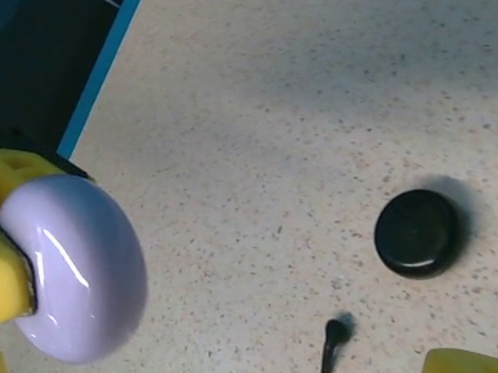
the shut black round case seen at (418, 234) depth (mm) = 271
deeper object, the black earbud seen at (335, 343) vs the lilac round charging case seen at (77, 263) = black earbud
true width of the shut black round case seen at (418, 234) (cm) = 4.6
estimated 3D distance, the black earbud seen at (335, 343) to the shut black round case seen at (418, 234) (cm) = 7.9
